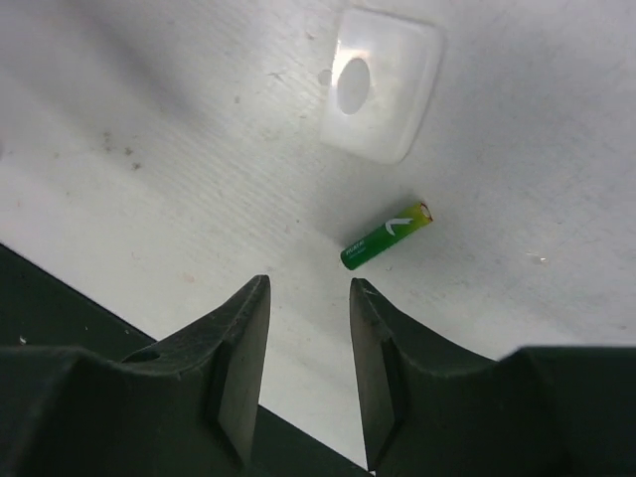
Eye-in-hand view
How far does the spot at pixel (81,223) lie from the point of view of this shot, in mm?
216 mm
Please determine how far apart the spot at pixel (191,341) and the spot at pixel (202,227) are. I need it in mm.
119 mm
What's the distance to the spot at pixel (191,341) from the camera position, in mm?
84 mm
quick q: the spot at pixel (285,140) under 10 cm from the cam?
No
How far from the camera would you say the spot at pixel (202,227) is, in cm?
19.6 cm
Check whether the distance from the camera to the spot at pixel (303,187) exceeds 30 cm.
No
